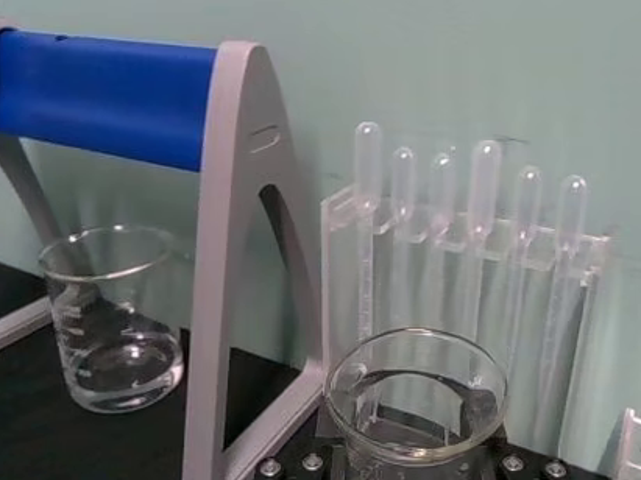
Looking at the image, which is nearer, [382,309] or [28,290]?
[382,309]

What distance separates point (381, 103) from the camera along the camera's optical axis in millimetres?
393

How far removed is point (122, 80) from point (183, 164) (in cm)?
6.7

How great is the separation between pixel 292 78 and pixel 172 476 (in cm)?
27.8

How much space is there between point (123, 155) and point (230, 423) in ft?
0.70

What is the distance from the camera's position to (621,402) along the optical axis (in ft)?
1.23

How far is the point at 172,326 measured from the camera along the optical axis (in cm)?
49.0

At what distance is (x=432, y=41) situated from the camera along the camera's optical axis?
0.36 m

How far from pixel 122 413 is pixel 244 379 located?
0.10 meters

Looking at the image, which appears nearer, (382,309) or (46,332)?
(382,309)

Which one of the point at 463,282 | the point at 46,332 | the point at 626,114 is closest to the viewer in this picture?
the point at 626,114

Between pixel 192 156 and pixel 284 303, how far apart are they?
0.19m

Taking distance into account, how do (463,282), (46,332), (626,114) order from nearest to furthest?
1. (626,114)
2. (463,282)
3. (46,332)

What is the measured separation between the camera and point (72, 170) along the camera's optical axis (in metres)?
0.60

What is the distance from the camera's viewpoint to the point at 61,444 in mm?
449

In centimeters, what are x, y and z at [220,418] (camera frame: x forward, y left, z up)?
(36.9, 5.7, -10.4)

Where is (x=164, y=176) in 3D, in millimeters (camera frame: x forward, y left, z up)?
(536, 131, 54)

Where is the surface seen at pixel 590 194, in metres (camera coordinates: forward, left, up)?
(0.338, -0.154, 0.026)

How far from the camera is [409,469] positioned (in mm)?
138

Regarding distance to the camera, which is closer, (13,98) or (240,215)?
(240,215)

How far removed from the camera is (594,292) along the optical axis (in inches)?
13.80

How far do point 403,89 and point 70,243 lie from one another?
0.934 ft

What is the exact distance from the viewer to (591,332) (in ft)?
1.21
